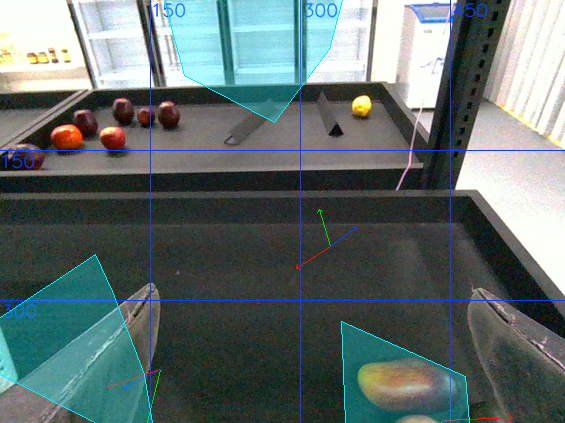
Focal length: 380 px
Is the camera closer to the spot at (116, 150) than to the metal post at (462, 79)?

no

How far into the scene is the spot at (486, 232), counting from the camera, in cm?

72.4 cm from the camera.

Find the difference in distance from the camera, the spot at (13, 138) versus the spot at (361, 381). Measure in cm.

I'd say 64.0 cm.

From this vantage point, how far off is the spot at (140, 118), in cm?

The camera is 135.5 cm from the spot at (140, 118).

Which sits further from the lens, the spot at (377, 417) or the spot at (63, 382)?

That's the spot at (377, 417).

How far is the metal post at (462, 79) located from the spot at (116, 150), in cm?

Around 97.8 cm, point to point.

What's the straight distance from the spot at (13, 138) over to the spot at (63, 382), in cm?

The distance is about 133.9 cm.

